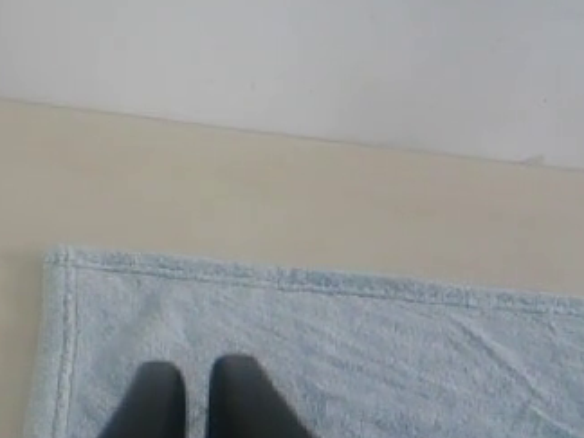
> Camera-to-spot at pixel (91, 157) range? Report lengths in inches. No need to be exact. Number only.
28
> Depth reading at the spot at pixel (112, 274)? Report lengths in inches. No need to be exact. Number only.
24
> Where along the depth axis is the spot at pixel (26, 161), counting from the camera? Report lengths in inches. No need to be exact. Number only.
28
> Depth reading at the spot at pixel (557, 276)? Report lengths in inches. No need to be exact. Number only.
28
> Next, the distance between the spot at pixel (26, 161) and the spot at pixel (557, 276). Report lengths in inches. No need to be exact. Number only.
17
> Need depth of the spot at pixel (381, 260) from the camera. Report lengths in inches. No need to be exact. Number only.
27
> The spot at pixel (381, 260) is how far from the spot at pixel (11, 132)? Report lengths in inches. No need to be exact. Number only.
13
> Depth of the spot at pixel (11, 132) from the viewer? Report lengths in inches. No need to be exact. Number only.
29
